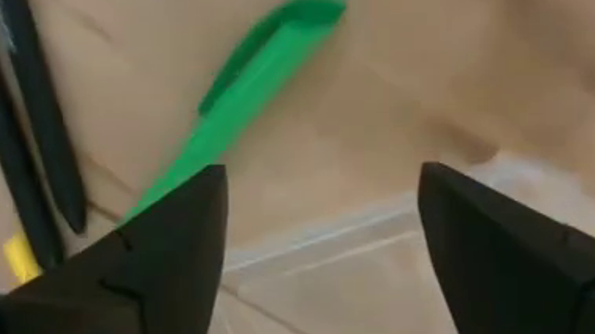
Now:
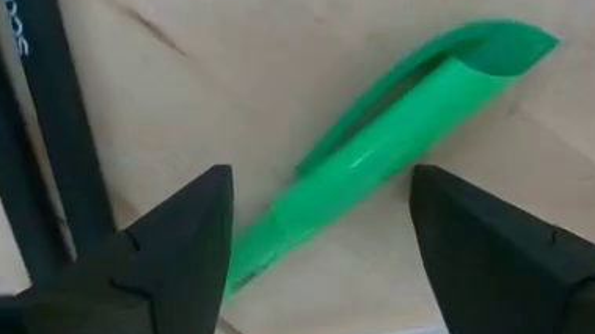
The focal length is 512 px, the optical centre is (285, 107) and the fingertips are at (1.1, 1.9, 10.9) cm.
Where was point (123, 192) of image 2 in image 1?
[83, 146]
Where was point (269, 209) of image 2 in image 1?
[186, 144]
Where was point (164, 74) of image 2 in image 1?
[105, 50]
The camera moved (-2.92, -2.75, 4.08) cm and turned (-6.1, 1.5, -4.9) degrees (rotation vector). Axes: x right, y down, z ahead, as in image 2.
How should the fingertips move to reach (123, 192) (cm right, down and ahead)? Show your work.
Match in image 1: (83, 146)
Lens distortion: small
Corrected for the turn = (83, 146) rotated by (6.1, -1.5, 4.9) degrees = (67, 73)
Disparity in y = 73 - 192 = -119 px
Pixels from centre = 73 - 107 = -34 px
Depth = (focal length * move down - pixels from centre * move ahead) / disparity = (512 * (-2.75) - (-34) * 4.08) / (-119) = (-1408 - (-138.72)) / (-119) = -1269.28 / (-119) = 10.7 cm
Right of the camera = (x - centre x) * depth / focal length = (123 - 285) * 10.7 / 512 = -3.4 cm
Down from the camera = (y - centre y) * depth / focal length = (192 - 107) * 10.7 / 512 = 1.8 cm
Offset = (right, down, depth) - fingertips = (-3.4, 1.8, 10.7) - (1.1, 1.9, 10.9) = (-4.5, -0.1, -0.2) cm
Between the fingers? maybe
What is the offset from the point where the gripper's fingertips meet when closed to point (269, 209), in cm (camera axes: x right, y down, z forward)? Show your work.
Match in image 1: (186, 144)
Lens distortion: small
Corrected for the turn = (186, 144) rotated by (6.1, -1.5, 4.9) degrees = (172, 80)
Disparity in y = 80 - 209 = -129 px
Pixels from centre = 80 - 107 = -27 px
Depth = (focal length * move down - pixels from centre * move ahead) / disparity = (512 * (-2.75) - (-27) * 4.08) / (-129) = (-1408 - (-110.16)) / (-129) = -1297.84 / (-129) = 10.1 cm
Right of the camera = (x - centre x) * depth / focal length = (269 - 285) * 10.1 / 512 = -0.3 cm
Down from the camera = (y - centre y) * depth / focal length = (209 - 107) * 10.1 / 512 = 2.0 cm
Offset = (right, down, depth) - fingertips = (-0.3, 2.0, 10.1) - (1.1, 1.9, 10.9) = (-1.4, 0.1, -0.8) cm
Between the fingers? yes
